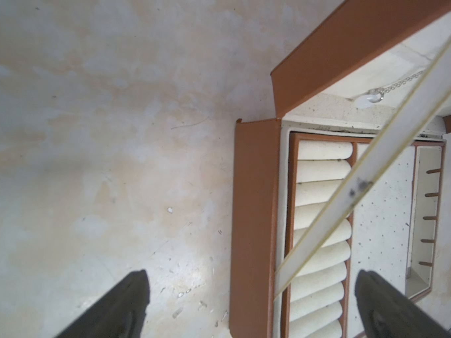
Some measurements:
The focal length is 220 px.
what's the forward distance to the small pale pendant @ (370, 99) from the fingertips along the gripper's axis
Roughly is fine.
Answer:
0.09m
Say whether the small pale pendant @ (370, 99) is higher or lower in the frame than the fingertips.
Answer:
Higher
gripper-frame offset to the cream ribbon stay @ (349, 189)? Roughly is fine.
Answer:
Right 0.04m, up 0.03m and forward 0.01m
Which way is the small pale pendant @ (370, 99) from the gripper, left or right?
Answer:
Right
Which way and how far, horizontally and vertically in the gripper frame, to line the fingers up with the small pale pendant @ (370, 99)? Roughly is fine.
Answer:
Right 0.08m and up 0.05m
